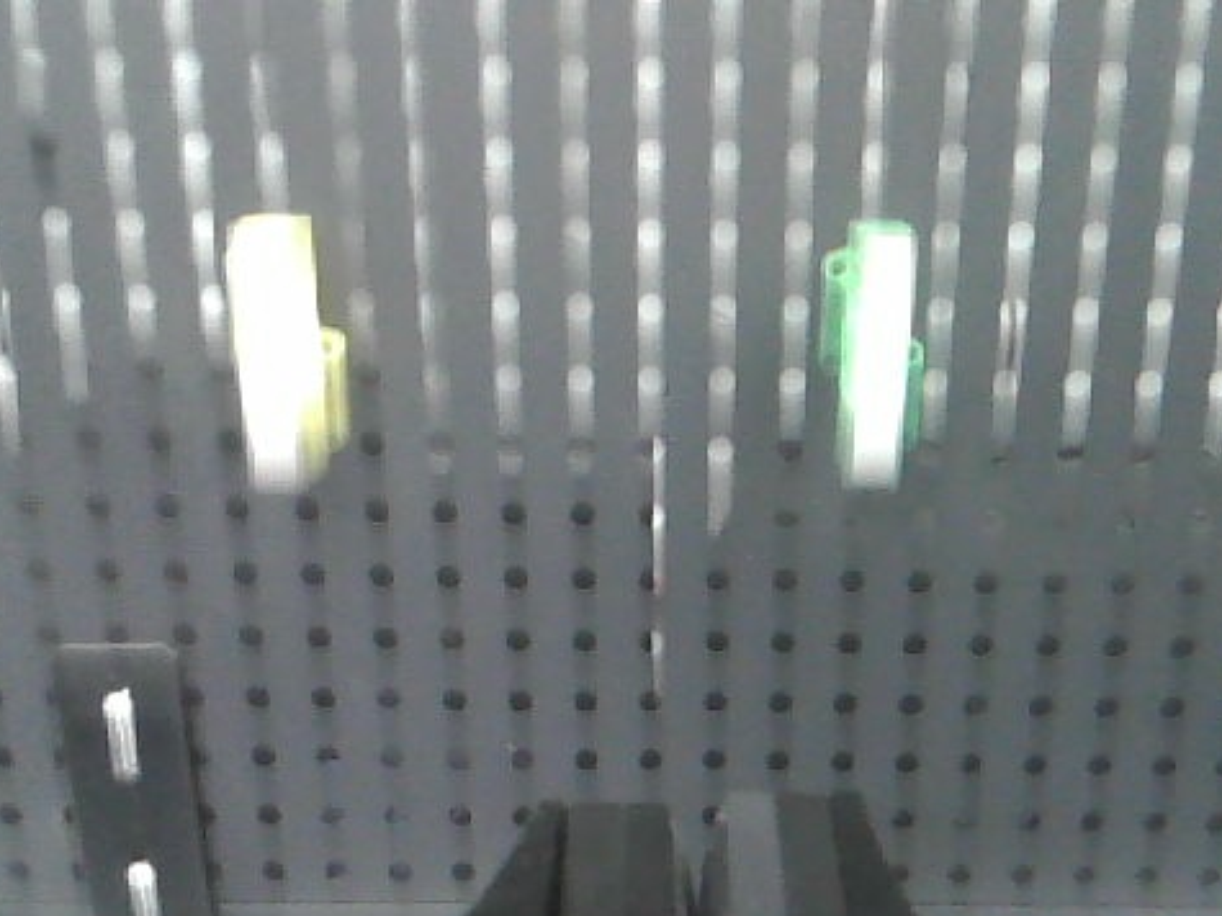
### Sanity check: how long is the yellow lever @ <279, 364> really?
around 6.3 centimeters

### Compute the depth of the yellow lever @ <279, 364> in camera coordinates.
Roughly 26.8 centimeters from the viewpoint.

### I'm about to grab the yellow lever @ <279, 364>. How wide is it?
Just about 2.5 centimeters.

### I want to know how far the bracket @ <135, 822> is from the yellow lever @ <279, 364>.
Estimated: 12.8 centimeters.

